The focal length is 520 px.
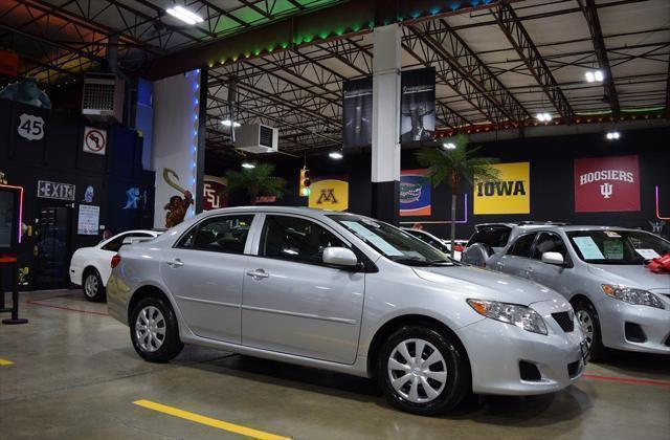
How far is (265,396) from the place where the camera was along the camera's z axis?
4004mm

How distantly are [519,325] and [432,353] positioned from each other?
0.60m

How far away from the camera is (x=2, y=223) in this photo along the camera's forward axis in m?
7.95

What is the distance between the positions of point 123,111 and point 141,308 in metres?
11.3

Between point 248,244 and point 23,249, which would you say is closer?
point 248,244

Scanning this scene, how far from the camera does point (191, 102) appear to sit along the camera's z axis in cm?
1495

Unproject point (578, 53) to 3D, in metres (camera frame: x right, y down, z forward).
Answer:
(7.49, -5.11, 16.03)

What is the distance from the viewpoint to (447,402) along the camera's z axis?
346cm

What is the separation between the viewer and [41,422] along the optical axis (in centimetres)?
334

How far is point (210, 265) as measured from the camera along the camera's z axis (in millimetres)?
4562

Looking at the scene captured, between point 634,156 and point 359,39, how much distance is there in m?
12.7

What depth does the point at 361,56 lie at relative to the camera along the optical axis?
56.7 ft

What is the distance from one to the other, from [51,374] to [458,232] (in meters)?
20.9

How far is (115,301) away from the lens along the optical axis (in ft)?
17.2

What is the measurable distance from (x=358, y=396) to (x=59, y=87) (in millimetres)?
19485

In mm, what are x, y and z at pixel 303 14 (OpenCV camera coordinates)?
(-771, -4970, 12586)

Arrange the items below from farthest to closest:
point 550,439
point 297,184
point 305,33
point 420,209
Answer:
1. point 297,184
2. point 420,209
3. point 305,33
4. point 550,439

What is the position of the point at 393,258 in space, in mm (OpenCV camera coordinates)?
(441, 290, 3951)

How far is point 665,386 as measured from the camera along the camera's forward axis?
4.56 meters

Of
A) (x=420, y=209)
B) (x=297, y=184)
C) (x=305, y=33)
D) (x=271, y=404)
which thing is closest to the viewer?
(x=271, y=404)

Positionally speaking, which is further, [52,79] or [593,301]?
[52,79]

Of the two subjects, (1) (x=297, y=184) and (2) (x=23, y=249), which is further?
(1) (x=297, y=184)

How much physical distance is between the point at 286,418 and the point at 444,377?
109 centimetres
